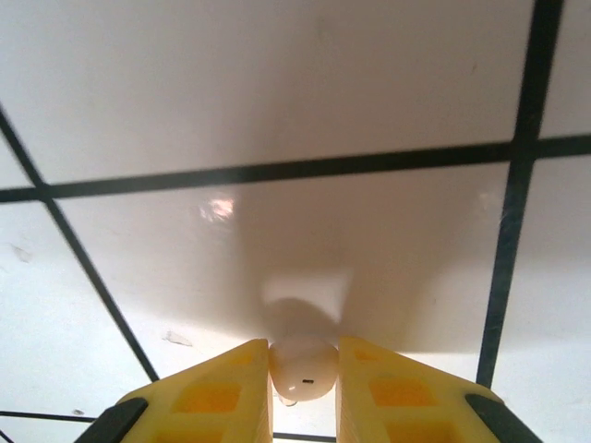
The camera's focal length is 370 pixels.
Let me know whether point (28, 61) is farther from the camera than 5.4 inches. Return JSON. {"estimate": false}
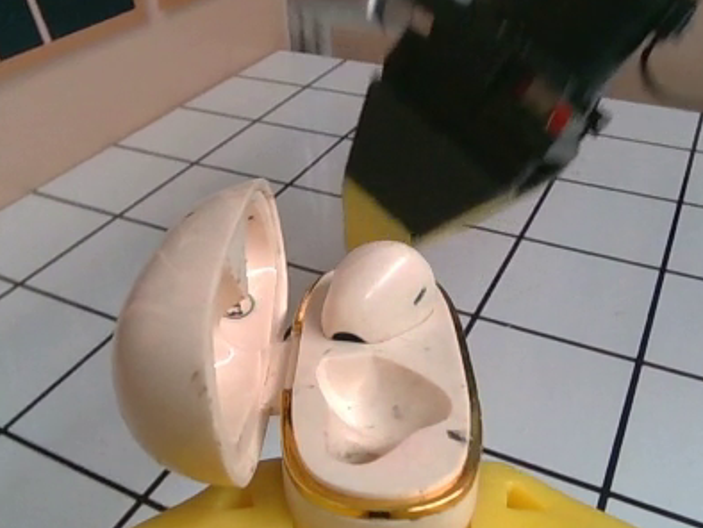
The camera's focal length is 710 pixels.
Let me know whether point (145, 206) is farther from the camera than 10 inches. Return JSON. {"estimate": true}
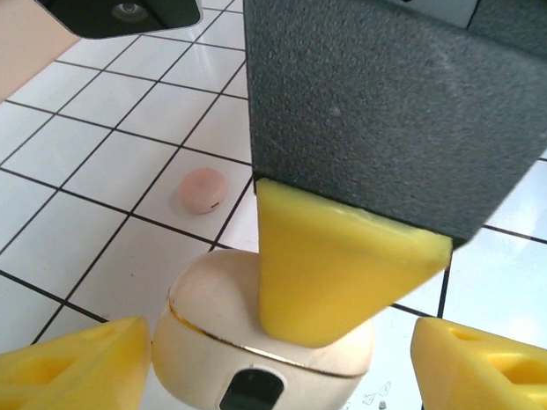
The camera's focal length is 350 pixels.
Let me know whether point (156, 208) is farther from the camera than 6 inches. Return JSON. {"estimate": true}
